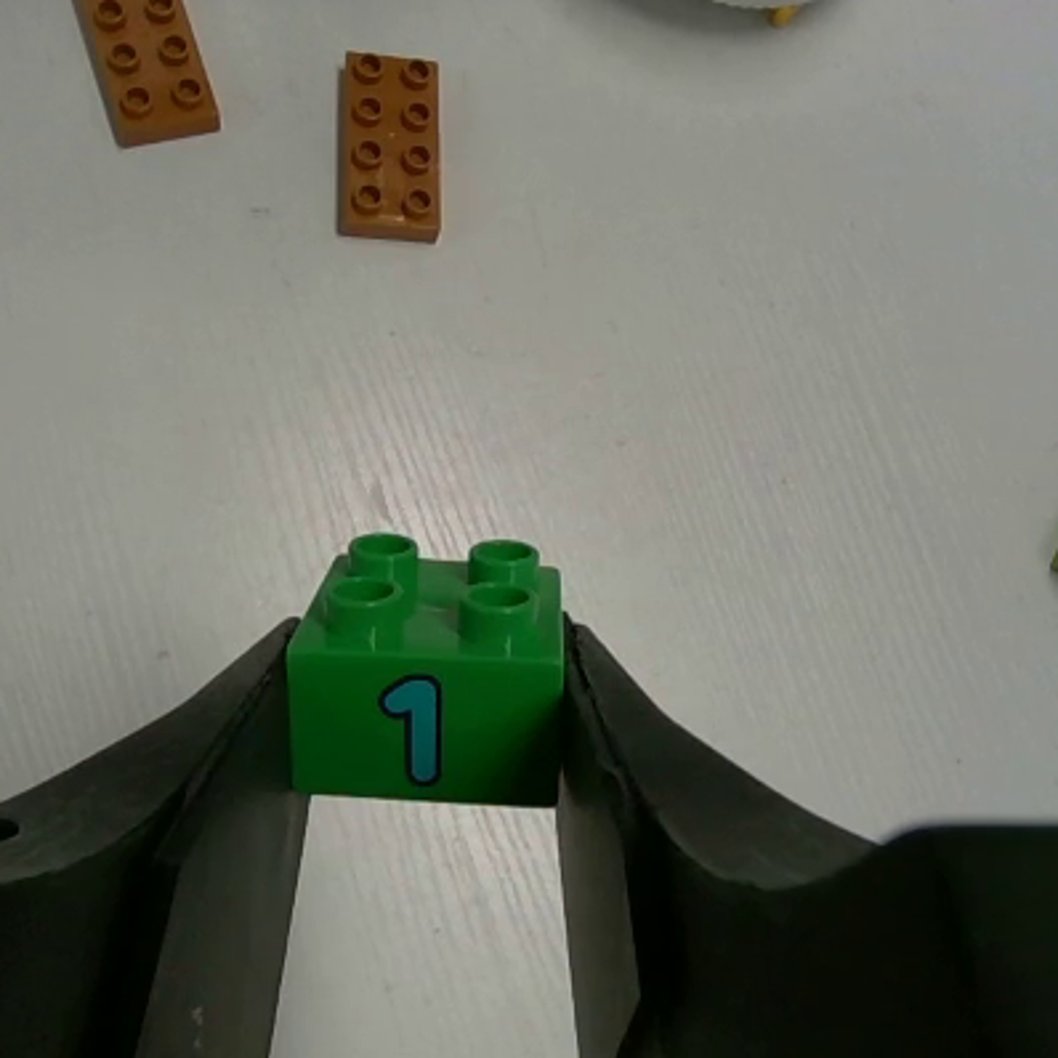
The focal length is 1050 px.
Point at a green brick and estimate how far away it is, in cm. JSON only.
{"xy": [429, 668], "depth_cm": 11.9}
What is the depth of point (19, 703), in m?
0.288
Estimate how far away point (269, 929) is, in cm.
11.4
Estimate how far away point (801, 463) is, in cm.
35.8
